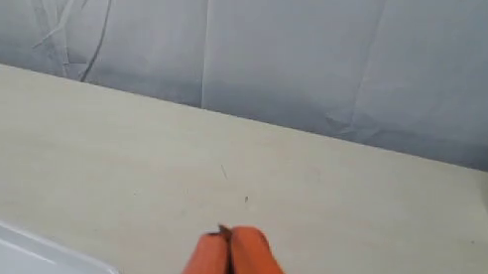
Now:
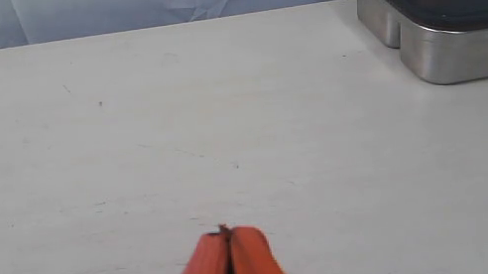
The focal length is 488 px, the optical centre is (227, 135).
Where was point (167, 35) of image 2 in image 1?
[318, 146]
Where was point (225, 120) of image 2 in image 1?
[346, 267]
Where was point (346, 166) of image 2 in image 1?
out of view
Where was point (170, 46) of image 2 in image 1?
[317, 160]
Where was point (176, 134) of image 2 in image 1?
[300, 262]
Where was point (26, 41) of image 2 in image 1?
[200, 100]
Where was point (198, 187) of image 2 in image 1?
out of view
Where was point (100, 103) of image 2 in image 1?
[247, 199]
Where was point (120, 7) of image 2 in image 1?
[287, 103]
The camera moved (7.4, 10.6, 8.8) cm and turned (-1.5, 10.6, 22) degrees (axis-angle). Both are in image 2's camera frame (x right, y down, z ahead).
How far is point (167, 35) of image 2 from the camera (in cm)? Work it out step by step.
Match in image 1: (318, 146)
Lens distortion: small
With the camera's turn undone = (318, 146) rotated by (1.5, -10.6, -22) degrees = (224, 116)
Disparity in y = 116 - 35 = 81 px
Pixels from centre = 116 - 135 = -19 px
Depth = (focal length * move down - pixels from centre * move ahead) / disparity = (488 * 10.6 - (-19) * 8.8) / 81 = (5172.8 - (-167.2)) / 81 = 5340 / 81 = 65.9 cm
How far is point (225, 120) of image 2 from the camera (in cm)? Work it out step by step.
Match in image 1: (346, 267)
Lens distortion: small
With the camera's turn undone = (346, 267) rotated by (1.5, -10.6, -22) degrees = (292, 214)
Disparity in y = 214 - 120 = 94 px
Pixels from centre = 214 - 135 = 79 px
Depth = (focal length * move down - pixels from centre * move ahead) / disparity = (488 * 10.6 - 79 * 8.8) / 94 = (5172.8 - 695.2) / 94 = 4477.6 / 94 = 47.6 cm
